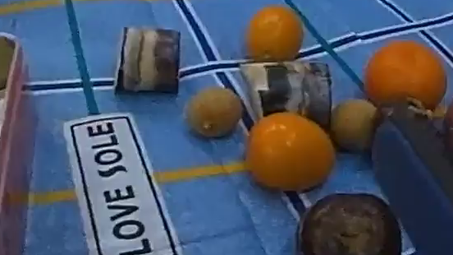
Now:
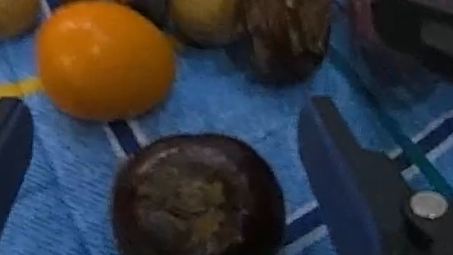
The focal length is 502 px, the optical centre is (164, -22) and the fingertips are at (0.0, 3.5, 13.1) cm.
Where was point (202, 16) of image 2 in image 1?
[351, 129]
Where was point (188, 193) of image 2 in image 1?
[350, 223]
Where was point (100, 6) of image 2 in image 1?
[291, 116]
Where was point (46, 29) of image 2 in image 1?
[256, 129]
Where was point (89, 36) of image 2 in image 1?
[285, 134]
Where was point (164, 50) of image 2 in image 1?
[329, 147]
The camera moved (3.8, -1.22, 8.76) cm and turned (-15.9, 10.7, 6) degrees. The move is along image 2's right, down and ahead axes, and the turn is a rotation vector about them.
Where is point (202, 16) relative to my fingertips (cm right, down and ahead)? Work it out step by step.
Match in image 1: (351, 129)
Lens distortion: too large to triangulate
Depth ≈ 16.1 cm
Right of the camera = (x − centre x) × depth ÷ focal length = (202 − 164) × 16.1 ÷ 502 = 1.2 cm
Down from the camera = (y − centre y) × depth ÷ focal length = (16 − (-22)) × 16.1 ÷ 502 = 1.2 cm
Offset = (right, down, depth) − fingertips = (1.2, 1.2, 16.1) − (0.0, 3.5, 13.1) = (1.2, -2.3, 3.0) cm
Is that point where the fingertips would close? no
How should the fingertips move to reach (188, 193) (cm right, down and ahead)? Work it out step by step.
Match in image 1: (350, 223)
Lens distortion: too large to triangulate
Depth ≈ 10.7 cm
Right of the camera ≈ 0.5 cm
Down from the camera ≈ 4.9 cm
Offset = (right, down, depth) − fingertips = (0.5, 4.9, 10.7) − (0.0, 3.5, 13.1) = (0.5, 1.4, -2.4) cm
Is that point where the fingertips would close? maybe
